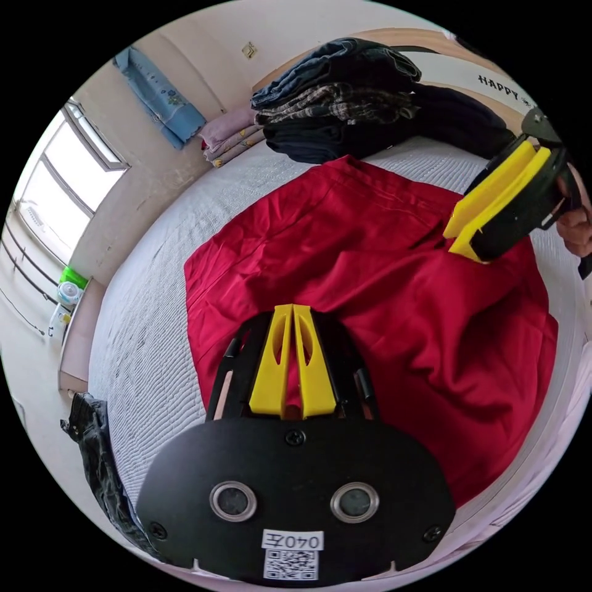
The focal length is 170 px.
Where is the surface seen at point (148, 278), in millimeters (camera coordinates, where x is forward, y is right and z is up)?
(572, -633, 100)

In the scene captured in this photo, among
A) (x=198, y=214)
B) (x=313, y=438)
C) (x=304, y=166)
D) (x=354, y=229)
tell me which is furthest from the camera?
(x=198, y=214)

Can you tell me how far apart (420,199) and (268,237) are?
25.0 cm

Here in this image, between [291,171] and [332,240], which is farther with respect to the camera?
[291,171]

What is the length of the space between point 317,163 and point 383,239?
402 millimetres

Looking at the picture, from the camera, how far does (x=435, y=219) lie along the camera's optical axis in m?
0.17

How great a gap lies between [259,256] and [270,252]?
0.02 metres

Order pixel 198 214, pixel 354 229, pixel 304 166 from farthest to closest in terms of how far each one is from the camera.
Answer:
pixel 198 214, pixel 304 166, pixel 354 229

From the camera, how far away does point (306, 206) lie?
0.28m

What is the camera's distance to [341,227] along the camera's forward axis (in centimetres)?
22.8

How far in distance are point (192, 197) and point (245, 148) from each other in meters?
0.66

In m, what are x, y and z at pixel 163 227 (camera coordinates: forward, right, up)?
(0.954, -0.960, 0.534)

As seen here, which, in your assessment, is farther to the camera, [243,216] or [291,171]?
[291,171]

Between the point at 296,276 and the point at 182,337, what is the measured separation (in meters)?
0.25

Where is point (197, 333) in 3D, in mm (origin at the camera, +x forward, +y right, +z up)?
(232, -151, -48)

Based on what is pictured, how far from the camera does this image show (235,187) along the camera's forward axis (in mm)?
606

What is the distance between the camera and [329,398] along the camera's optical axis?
6.5cm

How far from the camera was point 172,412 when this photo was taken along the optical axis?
21.4 cm

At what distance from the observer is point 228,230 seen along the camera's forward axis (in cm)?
32.4

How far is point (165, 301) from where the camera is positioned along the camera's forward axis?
394mm

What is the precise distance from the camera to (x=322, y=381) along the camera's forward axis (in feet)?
0.23

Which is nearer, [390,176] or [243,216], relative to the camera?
[390,176]

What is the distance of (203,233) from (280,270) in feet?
1.44
